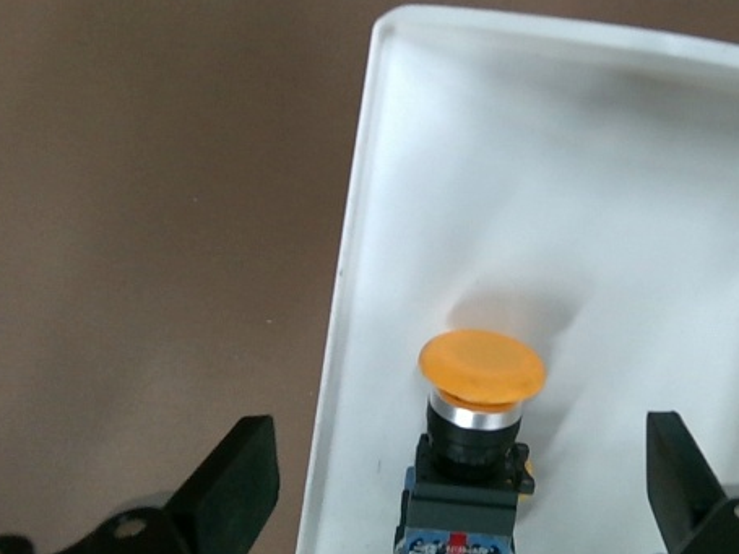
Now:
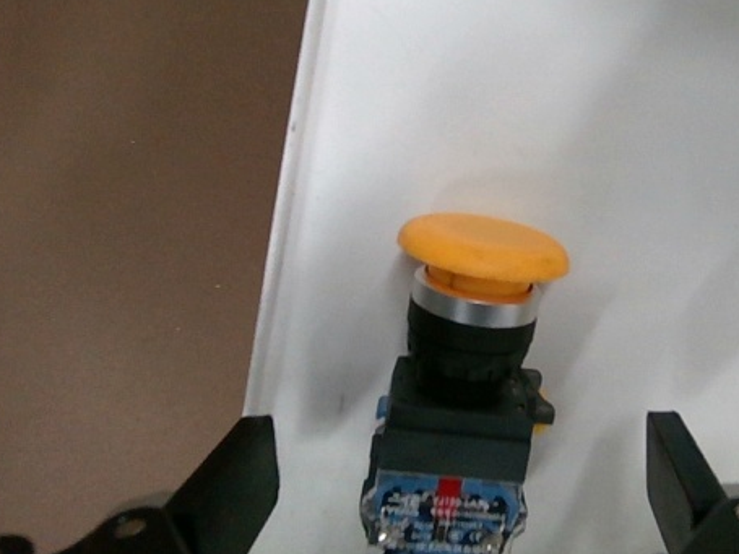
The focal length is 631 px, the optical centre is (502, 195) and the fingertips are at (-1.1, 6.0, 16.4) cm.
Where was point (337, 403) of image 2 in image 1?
[375, 467]
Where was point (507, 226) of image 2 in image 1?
[500, 343]
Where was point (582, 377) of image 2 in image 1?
[560, 448]
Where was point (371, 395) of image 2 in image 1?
[400, 461]
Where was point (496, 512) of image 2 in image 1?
out of view
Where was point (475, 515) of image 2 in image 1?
out of view
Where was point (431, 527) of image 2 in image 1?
out of view
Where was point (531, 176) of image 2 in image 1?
[521, 298]
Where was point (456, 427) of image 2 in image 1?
[462, 498]
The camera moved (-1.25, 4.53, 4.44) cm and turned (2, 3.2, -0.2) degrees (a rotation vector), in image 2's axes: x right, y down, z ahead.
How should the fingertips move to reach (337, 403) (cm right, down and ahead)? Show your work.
Same point in image 1: (375, 467)
Lens distortion: small
Corrected for the turn = (375, 467) rotated by (-2, -3.2, 0.2) degrees = (334, 497)
Parallax in y = 497 - 403 = 94 px
Pixels from centre = 497 - 195 = 302 px
Depth = (focal length * move down - pixels from centre * move ahead) / parallax = (631 * 4.53 - 302 * 4.44) / 94 = (2858.43 - 1340.88) / 94 = 1517.55 / 94 = 16.1 cm
Right of the camera = (x - centre x) * depth / focal length = (337 - 502) * 16.1 / 631 = -4.2 cm
Down from the camera = (y - centre y) * depth / focal length = (403 - 195) * 16.1 / 631 = 5.3 cm
Offset = (right, down, depth) - fingertips = (-4.2, 5.3, 16.1) - (-1.1, 6.0, 16.4) = (-3.1, -0.7, -0.3) cm
Would closing now pinch that exact spot? maybe
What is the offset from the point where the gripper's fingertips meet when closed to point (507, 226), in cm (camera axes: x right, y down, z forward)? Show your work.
Same point in image 1: (500, 343)
Lens distortion: small
Corrected for the turn = (500, 343) rotated by (-2, -3.2, 0.2) degrees = (464, 367)
Parallax in y = 367 - 226 = 141 px
Pixels from centre = 367 - 195 = 172 px
Depth = (focal length * move down - pixels from centre * move ahead) / parallax = (631 * 4.53 - 172 * 4.44) / 141 = (2858.43 - 763.68) / 141 = 2094.75 / 141 = 14.9 cm
Right of the camera = (x - centre x) * depth / focal length = (507 - 502) * 14.9 / 631 = 0.1 cm
Down from the camera = (y - centre y) * depth / focal length = (226 - 195) * 14.9 / 631 = 0.7 cm
Offset = (right, down, depth) - fingertips = (0.1, 0.7, 14.9) - (-1.1, 6.0, 16.4) = (1.2, -5.3, -1.5) cm
Would closing now pinch that exact spot? no
